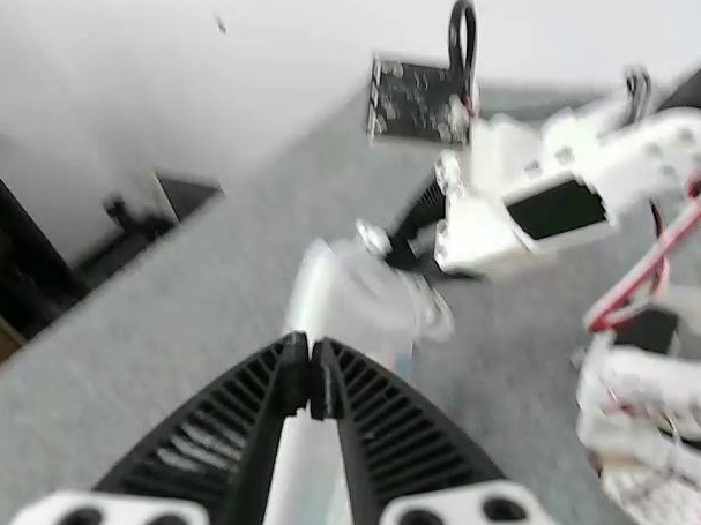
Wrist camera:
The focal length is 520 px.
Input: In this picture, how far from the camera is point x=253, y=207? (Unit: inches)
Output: 23.5 in
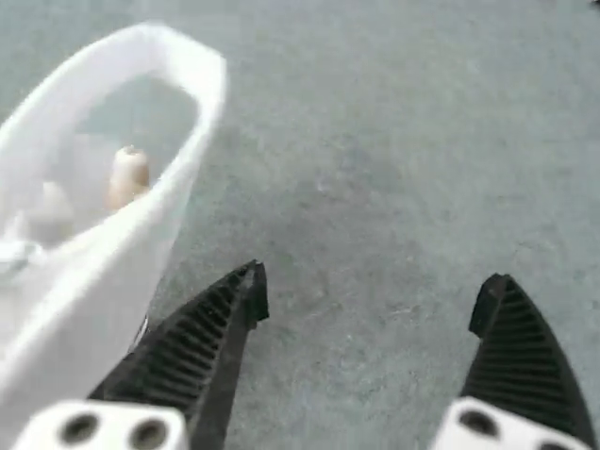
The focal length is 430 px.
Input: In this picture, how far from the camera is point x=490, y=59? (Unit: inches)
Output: 14.1 in
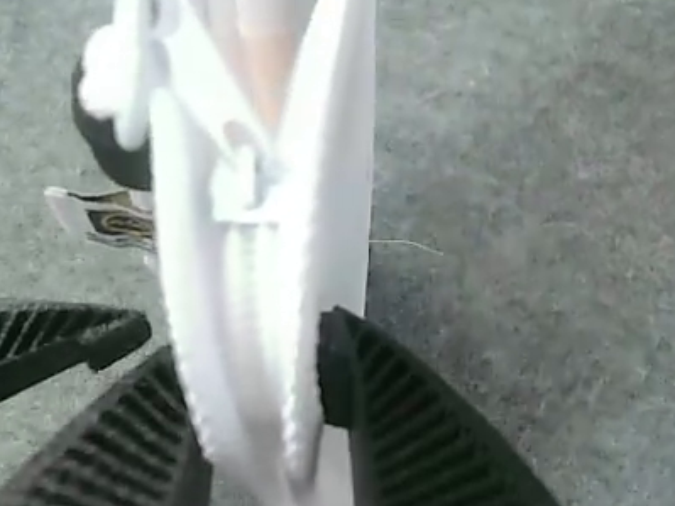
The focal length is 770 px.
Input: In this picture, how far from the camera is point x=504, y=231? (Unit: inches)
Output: 11.9 in
